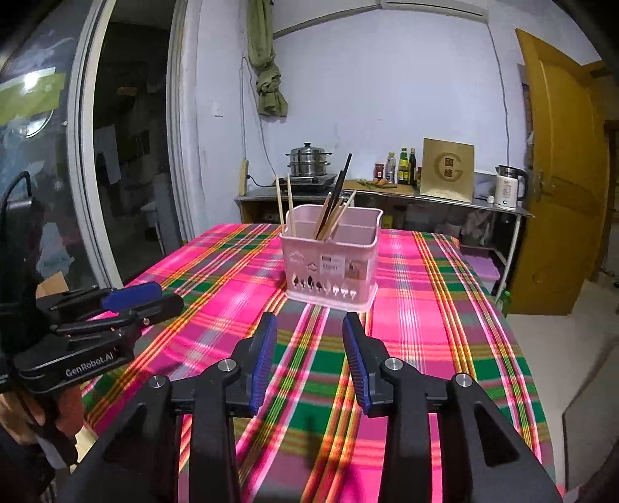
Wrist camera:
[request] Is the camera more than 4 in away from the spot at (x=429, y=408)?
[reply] No.
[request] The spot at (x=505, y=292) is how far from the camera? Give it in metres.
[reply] 1.052 m.
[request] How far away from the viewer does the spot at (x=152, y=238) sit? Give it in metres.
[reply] 2.472 m.
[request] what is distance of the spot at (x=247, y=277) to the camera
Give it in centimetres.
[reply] 46.5 cm.
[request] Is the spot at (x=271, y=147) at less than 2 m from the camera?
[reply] Yes.
